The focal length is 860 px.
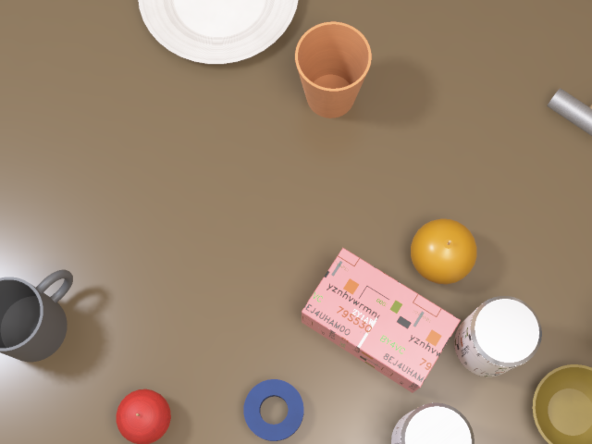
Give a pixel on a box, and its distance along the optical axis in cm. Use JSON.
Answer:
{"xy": [379, 320], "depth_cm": 93.6}

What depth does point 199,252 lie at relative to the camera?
40.70 inches

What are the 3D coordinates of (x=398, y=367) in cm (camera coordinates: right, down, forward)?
(10.9, 15.5, 92.2)

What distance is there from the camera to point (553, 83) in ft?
3.572

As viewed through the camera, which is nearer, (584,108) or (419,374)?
(419,374)

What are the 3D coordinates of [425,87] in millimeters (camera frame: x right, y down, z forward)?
(164, -170, 1089)

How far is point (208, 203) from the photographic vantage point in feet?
3.447

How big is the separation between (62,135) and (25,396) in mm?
320

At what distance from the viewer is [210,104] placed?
1087 mm

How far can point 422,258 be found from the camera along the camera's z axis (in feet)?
3.186

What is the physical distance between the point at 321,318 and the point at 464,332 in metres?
0.155

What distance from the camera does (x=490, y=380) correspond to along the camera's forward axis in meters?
0.988

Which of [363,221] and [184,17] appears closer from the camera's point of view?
[363,221]

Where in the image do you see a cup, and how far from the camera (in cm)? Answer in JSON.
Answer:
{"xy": [332, 67], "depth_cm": 107.6}

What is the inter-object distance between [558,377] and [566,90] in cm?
36.2

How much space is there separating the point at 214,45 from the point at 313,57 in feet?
0.456

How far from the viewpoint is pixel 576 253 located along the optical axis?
102.8 centimetres

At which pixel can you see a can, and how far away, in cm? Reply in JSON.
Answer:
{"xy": [498, 337], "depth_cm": 89.2}

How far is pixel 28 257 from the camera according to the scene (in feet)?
3.395
